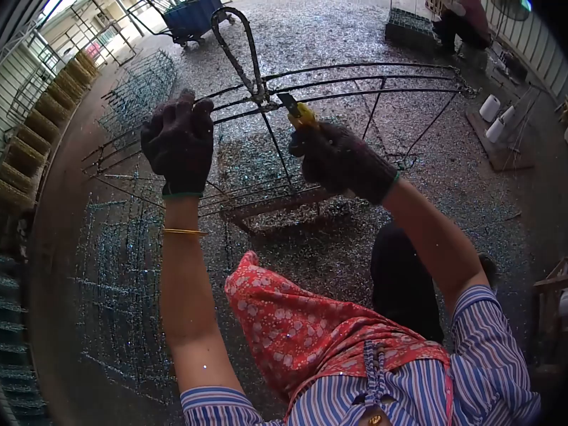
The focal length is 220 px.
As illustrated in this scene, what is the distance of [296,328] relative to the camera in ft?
1.288

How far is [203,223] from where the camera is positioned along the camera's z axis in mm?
962

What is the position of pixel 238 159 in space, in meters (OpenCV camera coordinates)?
(-0.155, -0.185, 0.721)

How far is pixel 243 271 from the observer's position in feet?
1.441

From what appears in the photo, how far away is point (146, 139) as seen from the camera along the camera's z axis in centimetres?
25.8

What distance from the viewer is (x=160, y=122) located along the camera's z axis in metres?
0.252

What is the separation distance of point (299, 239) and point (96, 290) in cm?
96.4

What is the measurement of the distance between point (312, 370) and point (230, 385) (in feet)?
0.732

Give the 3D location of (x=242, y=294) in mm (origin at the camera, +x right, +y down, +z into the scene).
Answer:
(-81, 160, 402)

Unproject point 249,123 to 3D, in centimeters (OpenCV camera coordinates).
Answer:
(-18.1, -48.7, 110.0)

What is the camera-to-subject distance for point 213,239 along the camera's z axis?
0.926 meters

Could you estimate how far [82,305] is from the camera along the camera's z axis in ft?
2.035

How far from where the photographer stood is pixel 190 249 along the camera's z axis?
0.850 feet

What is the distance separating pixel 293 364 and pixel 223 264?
23.26 inches

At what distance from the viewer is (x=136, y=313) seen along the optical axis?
61.7cm

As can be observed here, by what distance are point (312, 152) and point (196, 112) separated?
0.160m
